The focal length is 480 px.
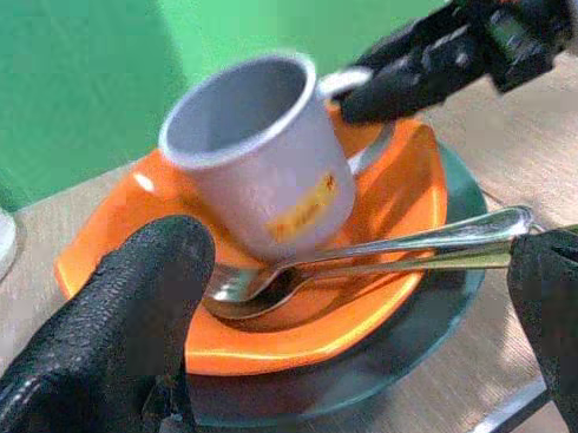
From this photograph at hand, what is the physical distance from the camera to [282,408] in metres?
0.200

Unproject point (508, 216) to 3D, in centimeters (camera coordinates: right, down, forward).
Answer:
(8.6, 0.0, 18.4)

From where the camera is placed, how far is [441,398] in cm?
21.8

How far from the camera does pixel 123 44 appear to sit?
14.86 inches

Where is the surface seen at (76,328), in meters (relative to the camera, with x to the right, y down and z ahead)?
(-0.028, 0.015, 0.065)

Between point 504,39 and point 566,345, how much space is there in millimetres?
130

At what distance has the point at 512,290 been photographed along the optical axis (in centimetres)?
9.9

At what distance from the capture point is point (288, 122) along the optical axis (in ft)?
0.645

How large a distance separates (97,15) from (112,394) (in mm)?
359

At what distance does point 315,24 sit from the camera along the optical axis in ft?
1.425

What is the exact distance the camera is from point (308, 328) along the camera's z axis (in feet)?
0.669

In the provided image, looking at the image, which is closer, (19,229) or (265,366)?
(265,366)

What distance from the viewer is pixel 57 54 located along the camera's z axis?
1.187 feet

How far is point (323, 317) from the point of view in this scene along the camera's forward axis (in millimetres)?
211

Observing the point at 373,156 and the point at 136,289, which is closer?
the point at 136,289

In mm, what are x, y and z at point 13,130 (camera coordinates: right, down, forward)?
(-208, -66, 378)

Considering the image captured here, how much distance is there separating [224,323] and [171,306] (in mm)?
163

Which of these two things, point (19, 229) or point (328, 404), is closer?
point (328, 404)

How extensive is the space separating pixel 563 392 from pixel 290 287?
164mm

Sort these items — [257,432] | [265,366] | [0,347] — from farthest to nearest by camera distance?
1. [0,347]
2. [257,432]
3. [265,366]

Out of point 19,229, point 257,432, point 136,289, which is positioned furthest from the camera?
point 19,229

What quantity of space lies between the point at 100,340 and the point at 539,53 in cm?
16.8
